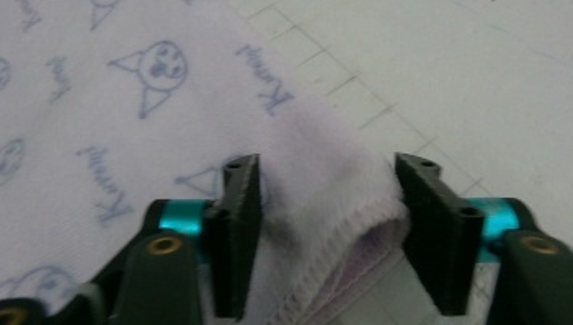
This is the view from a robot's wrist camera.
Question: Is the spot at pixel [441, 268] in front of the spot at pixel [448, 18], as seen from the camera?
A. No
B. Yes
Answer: B

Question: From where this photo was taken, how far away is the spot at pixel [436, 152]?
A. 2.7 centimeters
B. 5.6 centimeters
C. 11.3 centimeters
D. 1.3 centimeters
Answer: C

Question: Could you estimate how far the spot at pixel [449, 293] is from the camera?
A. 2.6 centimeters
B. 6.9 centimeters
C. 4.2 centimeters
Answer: B

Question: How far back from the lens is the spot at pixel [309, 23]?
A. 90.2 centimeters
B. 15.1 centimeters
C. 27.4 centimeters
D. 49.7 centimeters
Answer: B

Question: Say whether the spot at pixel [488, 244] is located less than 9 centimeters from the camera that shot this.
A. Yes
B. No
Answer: A

